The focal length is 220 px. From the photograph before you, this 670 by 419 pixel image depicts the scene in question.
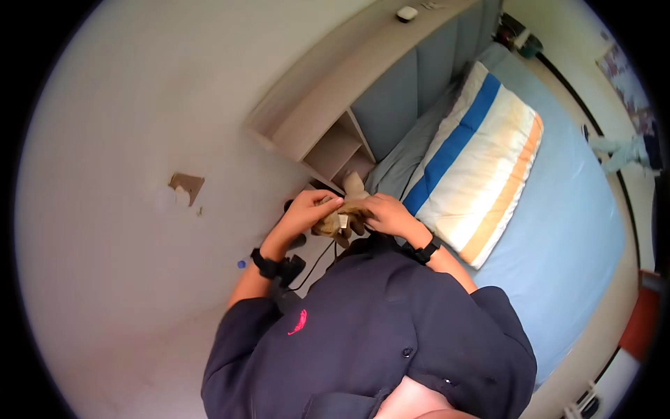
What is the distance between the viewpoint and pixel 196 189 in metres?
0.41

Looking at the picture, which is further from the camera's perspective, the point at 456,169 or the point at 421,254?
the point at 456,169

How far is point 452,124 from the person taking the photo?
71.6 cm

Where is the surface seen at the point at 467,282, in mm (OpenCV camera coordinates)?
(259, 119, 377)

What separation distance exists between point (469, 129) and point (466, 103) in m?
0.12

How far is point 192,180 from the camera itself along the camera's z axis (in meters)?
0.39

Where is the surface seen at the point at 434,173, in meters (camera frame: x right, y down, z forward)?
(0.354, -0.196, 0.751)

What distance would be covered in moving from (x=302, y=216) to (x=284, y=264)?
0.10 meters

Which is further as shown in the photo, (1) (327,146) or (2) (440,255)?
(1) (327,146)

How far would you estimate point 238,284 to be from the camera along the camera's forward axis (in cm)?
37.2

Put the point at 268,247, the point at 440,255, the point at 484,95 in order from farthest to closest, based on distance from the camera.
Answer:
the point at 484,95, the point at 440,255, the point at 268,247

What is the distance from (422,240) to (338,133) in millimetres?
453

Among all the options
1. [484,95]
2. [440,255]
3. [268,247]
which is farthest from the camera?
[484,95]

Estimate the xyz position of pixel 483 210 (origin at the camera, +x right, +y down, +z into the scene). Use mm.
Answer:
(552, -55, 707)

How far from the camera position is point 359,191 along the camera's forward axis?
812mm

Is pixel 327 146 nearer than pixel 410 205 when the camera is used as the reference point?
Yes

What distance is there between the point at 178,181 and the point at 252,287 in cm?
27.4

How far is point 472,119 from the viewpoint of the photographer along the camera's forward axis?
0.68 m

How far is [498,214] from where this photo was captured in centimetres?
69.9

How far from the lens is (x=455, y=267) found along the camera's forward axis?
1.288ft

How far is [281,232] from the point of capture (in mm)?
355

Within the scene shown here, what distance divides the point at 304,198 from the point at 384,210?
0.17 meters

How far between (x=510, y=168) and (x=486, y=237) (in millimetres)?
308
